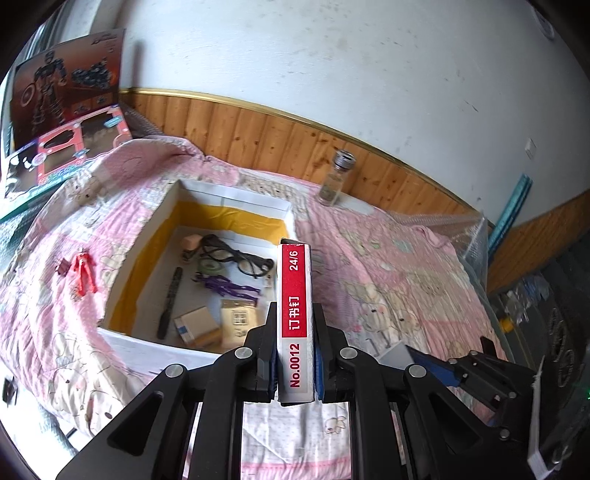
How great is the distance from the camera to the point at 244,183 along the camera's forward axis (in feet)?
2.197

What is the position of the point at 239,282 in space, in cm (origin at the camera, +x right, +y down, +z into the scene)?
(-9.7, 5.6, 39.1)

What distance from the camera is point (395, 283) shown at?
0.554 meters

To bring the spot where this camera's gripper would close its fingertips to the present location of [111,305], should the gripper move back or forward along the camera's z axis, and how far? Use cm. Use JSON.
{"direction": "forward", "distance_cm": 4.3}

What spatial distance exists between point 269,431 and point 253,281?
254mm

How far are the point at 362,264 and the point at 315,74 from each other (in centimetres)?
58.9

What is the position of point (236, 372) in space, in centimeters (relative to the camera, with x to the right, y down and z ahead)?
(-2.0, 4.2, 6.9)

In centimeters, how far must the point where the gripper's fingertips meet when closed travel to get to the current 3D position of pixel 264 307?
25.5

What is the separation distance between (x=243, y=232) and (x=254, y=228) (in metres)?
0.025

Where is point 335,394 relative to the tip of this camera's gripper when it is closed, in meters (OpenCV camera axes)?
(0.014, 0.014, -0.065)

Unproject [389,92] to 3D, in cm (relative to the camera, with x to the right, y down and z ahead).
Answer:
(31.0, -51.7, 56.3)

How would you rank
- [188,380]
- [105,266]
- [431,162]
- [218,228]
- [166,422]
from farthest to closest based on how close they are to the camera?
[431,162] → [218,228] → [105,266] → [188,380] → [166,422]

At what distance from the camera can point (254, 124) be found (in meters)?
0.653

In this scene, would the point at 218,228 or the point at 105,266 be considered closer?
the point at 105,266

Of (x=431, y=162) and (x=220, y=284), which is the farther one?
(x=431, y=162)

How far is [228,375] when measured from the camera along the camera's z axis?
0.066m

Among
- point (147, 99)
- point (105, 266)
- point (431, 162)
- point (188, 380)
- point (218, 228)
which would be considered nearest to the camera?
point (188, 380)

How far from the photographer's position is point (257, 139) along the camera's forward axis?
685 mm

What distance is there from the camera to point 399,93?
560 millimetres

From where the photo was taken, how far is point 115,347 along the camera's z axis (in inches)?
6.43

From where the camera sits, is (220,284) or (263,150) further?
(263,150)

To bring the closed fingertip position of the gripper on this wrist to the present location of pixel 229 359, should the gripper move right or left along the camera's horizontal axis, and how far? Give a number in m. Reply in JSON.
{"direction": "left", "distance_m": 0.024}

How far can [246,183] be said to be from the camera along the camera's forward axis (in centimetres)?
67.4

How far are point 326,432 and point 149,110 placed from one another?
1006 millimetres

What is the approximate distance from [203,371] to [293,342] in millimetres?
37

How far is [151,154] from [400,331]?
804mm

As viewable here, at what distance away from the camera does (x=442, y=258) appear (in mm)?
783
